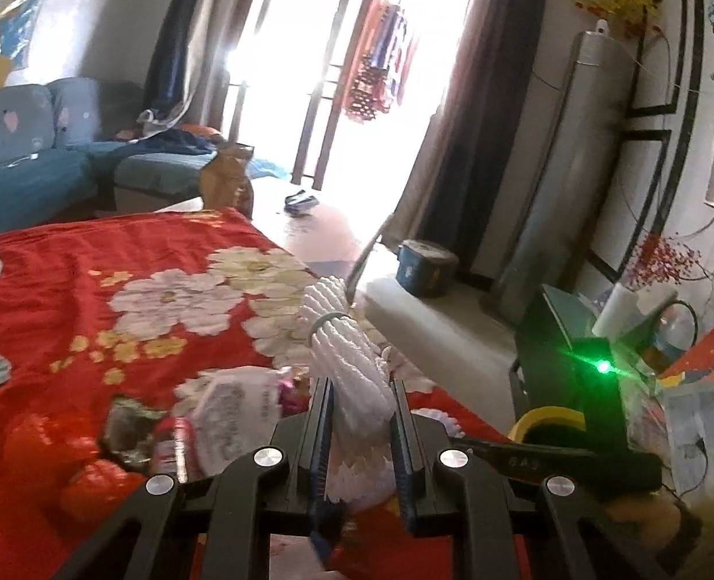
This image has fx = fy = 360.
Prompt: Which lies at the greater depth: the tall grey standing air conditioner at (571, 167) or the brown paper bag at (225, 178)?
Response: Looks like the tall grey standing air conditioner.

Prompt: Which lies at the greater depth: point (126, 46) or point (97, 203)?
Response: Looks like point (126, 46).

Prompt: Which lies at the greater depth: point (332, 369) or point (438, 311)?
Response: Looks like point (438, 311).

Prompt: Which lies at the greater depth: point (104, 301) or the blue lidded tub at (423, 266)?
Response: Looks like the blue lidded tub at (423, 266).

